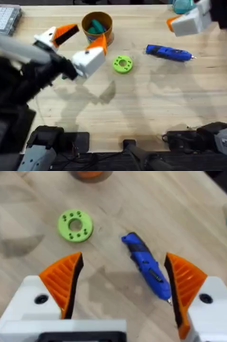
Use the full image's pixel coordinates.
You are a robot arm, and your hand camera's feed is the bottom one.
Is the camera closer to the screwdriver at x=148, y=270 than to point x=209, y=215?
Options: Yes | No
Yes
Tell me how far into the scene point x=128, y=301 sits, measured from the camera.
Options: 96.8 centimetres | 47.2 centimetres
47.2 centimetres
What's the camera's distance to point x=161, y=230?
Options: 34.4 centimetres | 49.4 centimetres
49.4 centimetres
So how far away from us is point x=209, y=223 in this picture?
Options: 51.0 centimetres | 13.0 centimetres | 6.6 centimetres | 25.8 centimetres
51.0 centimetres
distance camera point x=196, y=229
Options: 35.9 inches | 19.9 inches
19.9 inches
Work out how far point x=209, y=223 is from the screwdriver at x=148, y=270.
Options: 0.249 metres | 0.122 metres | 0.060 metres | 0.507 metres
0.249 metres
